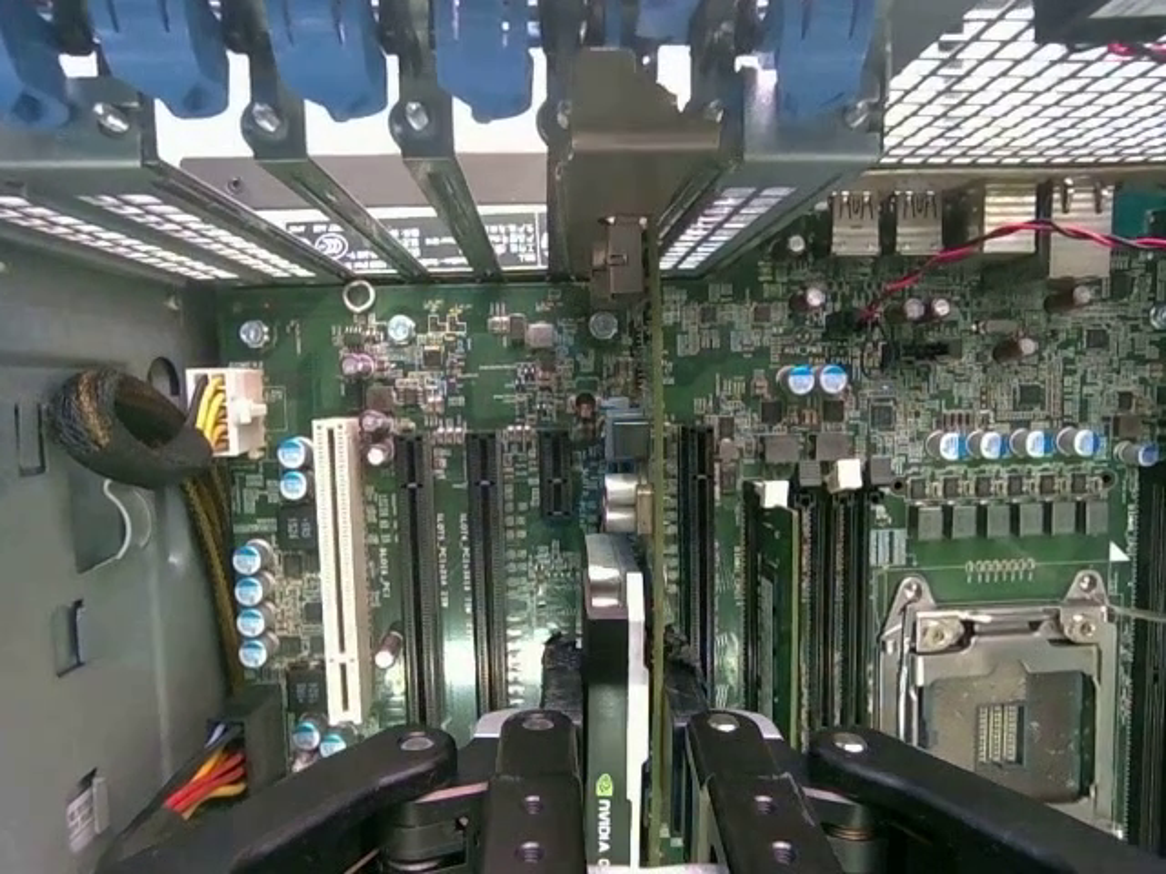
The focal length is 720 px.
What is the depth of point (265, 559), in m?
0.205
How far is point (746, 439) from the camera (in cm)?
21.3
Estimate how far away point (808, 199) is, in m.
0.123
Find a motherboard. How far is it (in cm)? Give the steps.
Position in the image: (900, 532)
Edges: (230, 469), (1138, 543)
Span in pixels = sqrt((1138 - 230)^2 + (543 - 469)^2) = 911 px
Real span ≈ 27.6 cm
Depth = focal length * real span / span in pixels = 720 * 27.6 / 911 = 21.8 cm
